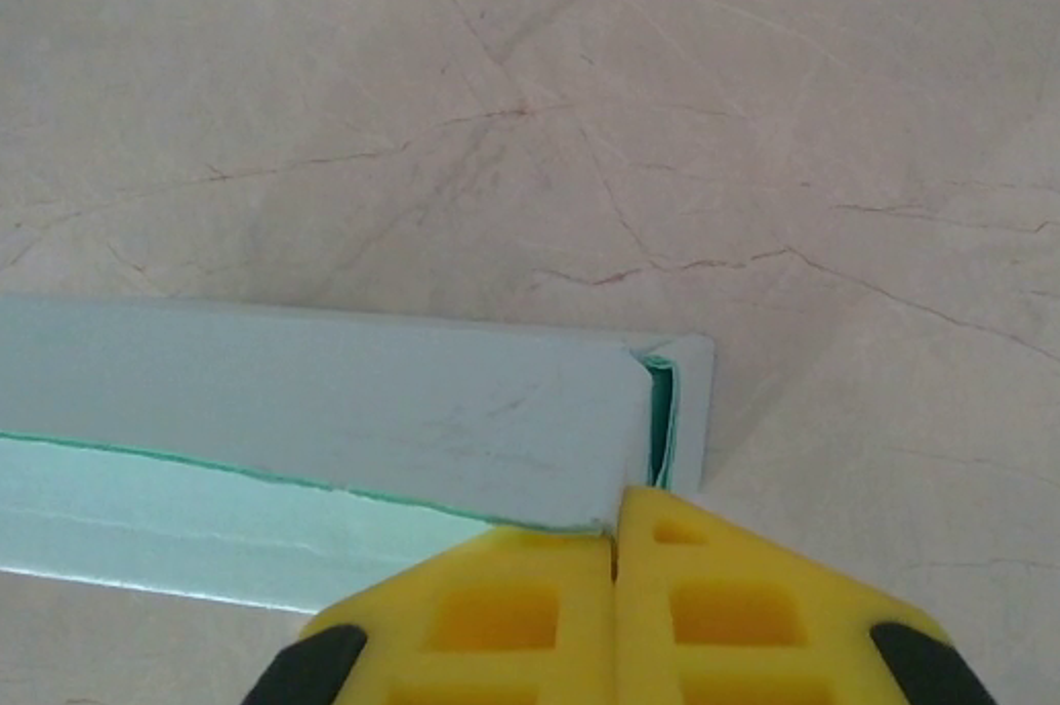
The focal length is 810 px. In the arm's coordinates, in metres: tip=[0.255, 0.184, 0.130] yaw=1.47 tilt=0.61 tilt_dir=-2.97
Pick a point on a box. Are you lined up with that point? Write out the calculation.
Box: pixel (306, 406)
Going straight down, the gripper lands at: (697, 428)
Gap right in the picture ≈ -0.035 m
Gap up in the picture ≈ 0.016 m
Picture right, in the arm's axes = (cos(yaw), sin(yaw)) = (cos(1.47), sin(1.47)) = (0.101, 0.995)
Picture up, in the arm's axes = (-sin(yaw), cos(yaw)) = (-0.995, 0.101)
Move = gap right × picture right + gap up × picture up = -0.035 × (0.101, 0.995) + 0.016 × (-0.995, 0.101) = (-0.019, -0.033) m
Goal = tip + move = (0.255, 0.184) + (-0.019, -0.033) = (0.236, 0.151) m
Distance to move = √((-0.019)² + (-0.033)²) = 0.038 m
Lined up (within 0.02 m)? 0.038 ≥ 0.02, so no
